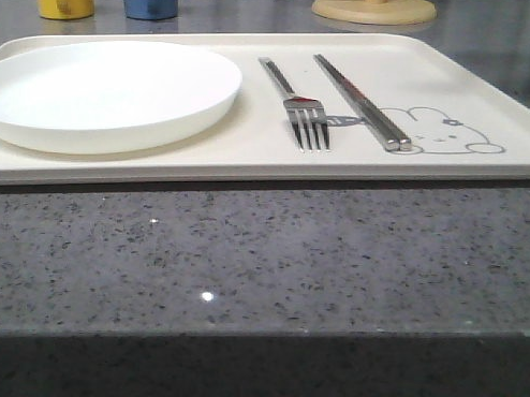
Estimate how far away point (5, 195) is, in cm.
26.5
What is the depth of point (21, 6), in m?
0.777
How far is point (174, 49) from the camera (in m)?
0.437
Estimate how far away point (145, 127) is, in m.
0.285
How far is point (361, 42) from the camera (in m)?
0.503
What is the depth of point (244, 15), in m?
0.781
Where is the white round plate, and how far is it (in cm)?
(13, 96), 38.4 cm
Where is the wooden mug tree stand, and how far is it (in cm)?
(374, 6), 66.2 cm
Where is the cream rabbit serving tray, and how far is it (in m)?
(444, 100), 0.384 m
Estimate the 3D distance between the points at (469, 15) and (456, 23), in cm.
2.1
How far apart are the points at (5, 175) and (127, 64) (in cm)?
20.3
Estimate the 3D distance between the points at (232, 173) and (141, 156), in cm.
6.1
